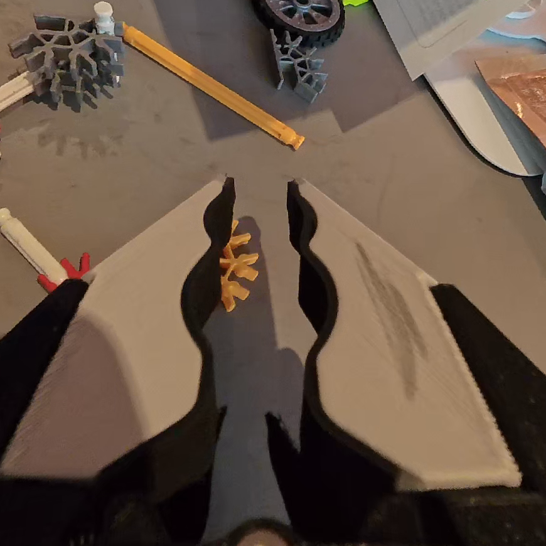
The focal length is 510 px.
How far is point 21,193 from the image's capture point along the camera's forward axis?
0.16 m

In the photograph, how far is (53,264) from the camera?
151 millimetres

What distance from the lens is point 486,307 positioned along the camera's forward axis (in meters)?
0.20

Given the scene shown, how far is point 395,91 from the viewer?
0.23m

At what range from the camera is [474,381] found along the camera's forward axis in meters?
0.08

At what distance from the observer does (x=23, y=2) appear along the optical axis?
187 mm

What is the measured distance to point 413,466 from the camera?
6.7cm

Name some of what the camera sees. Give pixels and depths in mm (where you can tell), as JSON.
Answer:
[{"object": "grey wheel", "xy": [299, 10], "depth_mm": 225}, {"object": "small yellow connector", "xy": [238, 266], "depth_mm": 172}, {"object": "red connector", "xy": [55, 282]}, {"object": "yellow rod", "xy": [214, 85], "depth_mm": 195}]

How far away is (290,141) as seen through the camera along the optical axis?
0.648ft
